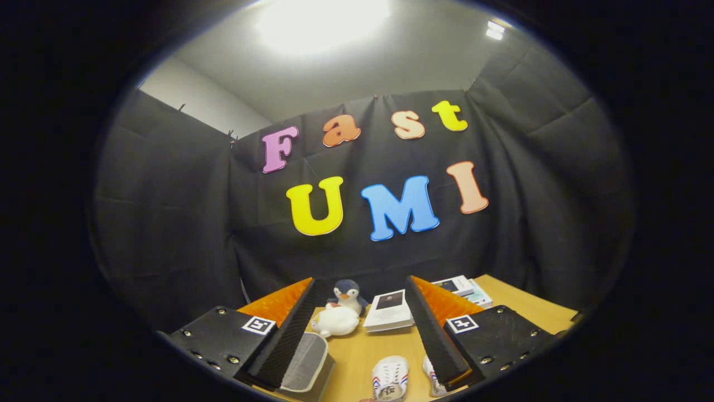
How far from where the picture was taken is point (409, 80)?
1.665m

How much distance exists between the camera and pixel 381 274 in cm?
86.3

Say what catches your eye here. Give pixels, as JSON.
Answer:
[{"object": "counter", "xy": [357, 349]}]

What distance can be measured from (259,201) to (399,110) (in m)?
1.047

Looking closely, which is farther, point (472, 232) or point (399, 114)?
point (399, 114)

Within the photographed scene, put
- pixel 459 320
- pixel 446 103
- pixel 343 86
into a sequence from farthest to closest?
pixel 343 86, pixel 446 103, pixel 459 320

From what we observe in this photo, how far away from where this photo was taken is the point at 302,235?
919mm

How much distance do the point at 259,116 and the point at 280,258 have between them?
216.8 cm

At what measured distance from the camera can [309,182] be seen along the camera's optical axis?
95.6 centimetres

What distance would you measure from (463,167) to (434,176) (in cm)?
18.5

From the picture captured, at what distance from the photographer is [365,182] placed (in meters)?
0.922

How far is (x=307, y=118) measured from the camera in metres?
1.022

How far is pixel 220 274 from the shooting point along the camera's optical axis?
0.739m

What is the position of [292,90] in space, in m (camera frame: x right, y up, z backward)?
(-0.845, 1.636, -1.649)

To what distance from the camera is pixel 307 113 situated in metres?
1.029

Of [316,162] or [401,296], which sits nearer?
[401,296]

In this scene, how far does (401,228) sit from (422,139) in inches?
22.53

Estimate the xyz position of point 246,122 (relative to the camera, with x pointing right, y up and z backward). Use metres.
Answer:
(-1.383, 1.169, -1.625)
